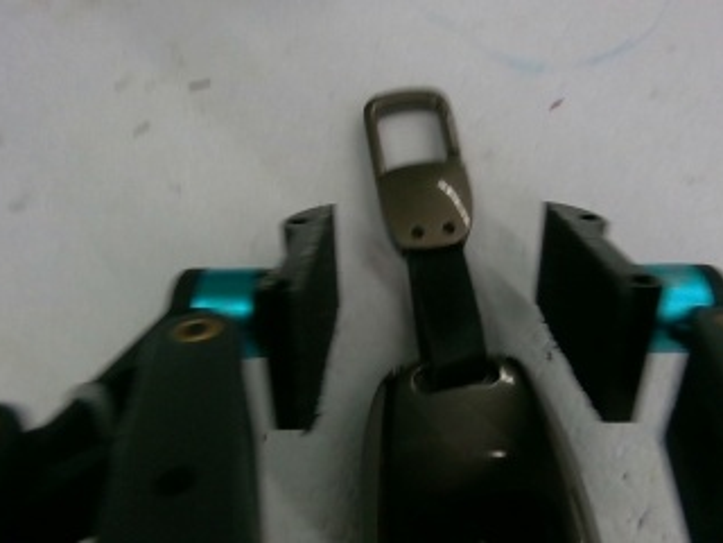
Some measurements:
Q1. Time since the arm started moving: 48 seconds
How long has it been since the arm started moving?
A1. 48 seconds

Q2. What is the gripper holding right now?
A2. Nothing

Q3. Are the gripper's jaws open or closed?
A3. The gripper's jaws are open.

Q4. how far away is the key fob at (453, 419) from pixel (547, 501)
(in m) A rough figure will do. Just the number.
A4. 0.02

Q5. What's the z-distance of the key fob at (453, 419) from the camera in m? A rough figure will do. Just the number.
A5. 0.08

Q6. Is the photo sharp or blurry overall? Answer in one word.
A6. Blurry

